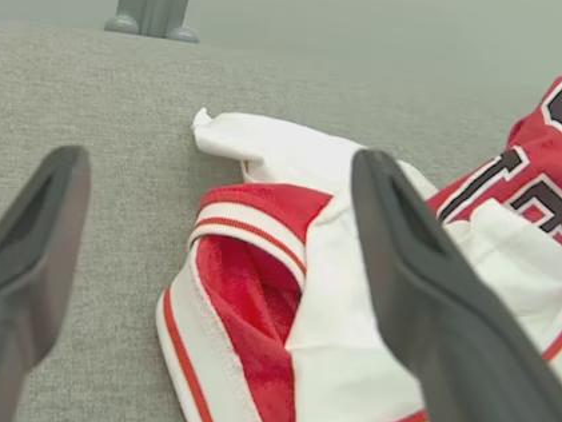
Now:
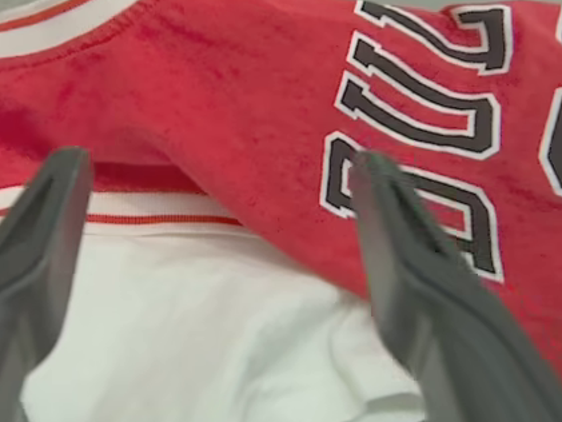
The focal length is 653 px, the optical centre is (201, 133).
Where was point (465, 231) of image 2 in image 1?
hidden
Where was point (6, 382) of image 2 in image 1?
on the gripper
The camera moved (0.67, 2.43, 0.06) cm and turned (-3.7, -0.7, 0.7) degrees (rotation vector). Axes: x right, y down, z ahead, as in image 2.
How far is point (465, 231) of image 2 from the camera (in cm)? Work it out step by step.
Match in image 1: hidden, so can't triangulate
Depth ≈ 20.7 cm
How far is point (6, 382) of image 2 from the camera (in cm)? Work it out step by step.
Match in image 1: it moves with the camera, so can't triangulate
Depth ≈ 7.2 cm
